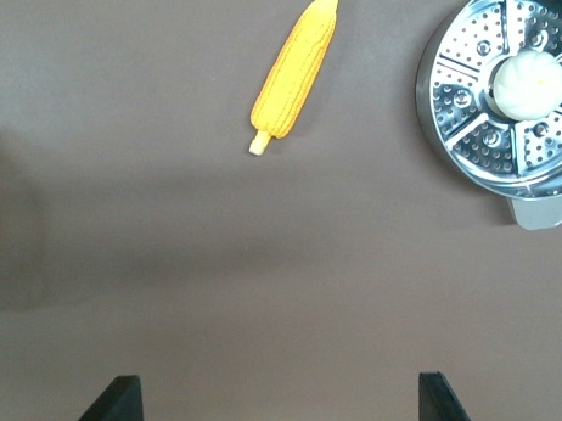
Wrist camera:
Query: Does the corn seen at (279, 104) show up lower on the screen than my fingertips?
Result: No.
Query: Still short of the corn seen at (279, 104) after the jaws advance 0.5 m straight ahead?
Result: no
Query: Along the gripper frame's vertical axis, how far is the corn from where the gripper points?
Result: 0.136 m up relative to the gripper axis.
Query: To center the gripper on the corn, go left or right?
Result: left
